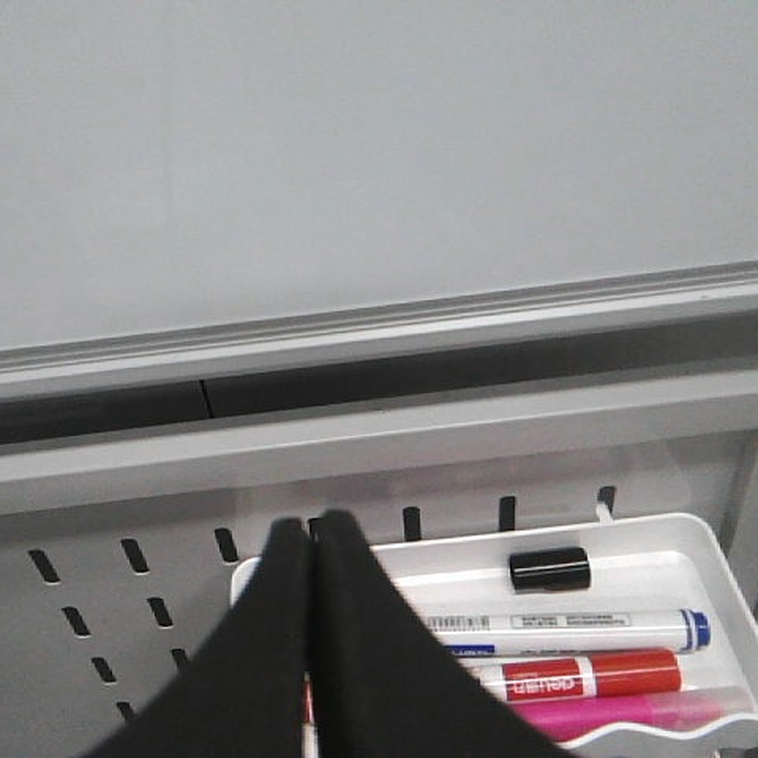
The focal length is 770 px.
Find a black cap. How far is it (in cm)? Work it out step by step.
Pixel: (550, 570)
Edges: (511, 575), (589, 567)
Size in the image = sqrt((589 - 511)^2 + (575 - 567)^2) = 78 px
Actual size: about 3.2 cm
Depth = focal length * actual size / size in the image = 770 * 3.2 / 78 = 31.6 cm
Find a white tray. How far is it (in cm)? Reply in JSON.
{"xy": [741, 634], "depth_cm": 28.5}
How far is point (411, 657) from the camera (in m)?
0.076
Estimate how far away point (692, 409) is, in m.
0.278
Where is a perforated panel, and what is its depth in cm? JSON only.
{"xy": [0, 600], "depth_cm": 35.4}
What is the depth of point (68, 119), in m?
0.212
